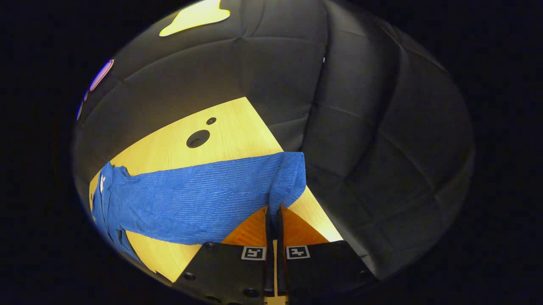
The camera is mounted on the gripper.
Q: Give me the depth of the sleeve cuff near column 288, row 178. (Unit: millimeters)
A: Approx. 166 millimeters.
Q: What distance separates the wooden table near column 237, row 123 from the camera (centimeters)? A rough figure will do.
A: Approx. 28 centimeters.
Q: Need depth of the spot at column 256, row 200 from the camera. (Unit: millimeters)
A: Approx. 160 millimeters.
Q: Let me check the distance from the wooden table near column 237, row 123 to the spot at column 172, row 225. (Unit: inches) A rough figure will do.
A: Approx. 10 inches.
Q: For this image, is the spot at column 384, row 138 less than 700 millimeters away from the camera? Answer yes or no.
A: Yes.
